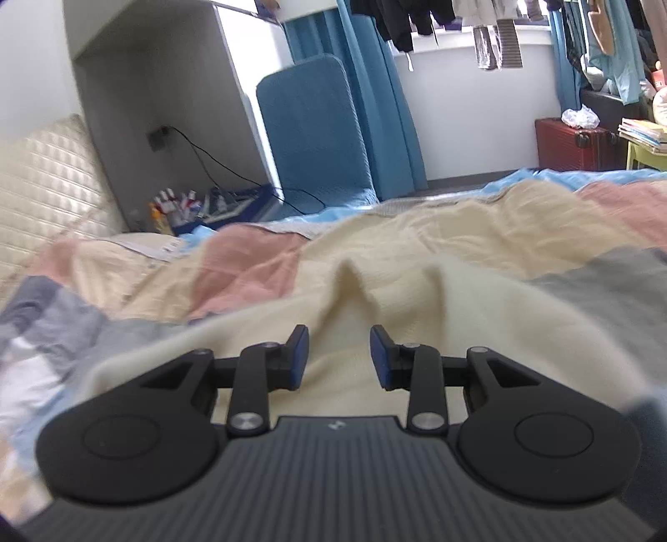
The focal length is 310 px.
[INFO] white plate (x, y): white plate not visible
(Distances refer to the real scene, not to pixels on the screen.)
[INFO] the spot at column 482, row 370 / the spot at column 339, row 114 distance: 1073 mm
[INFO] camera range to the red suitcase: 1181 mm
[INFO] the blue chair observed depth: 1048 mm
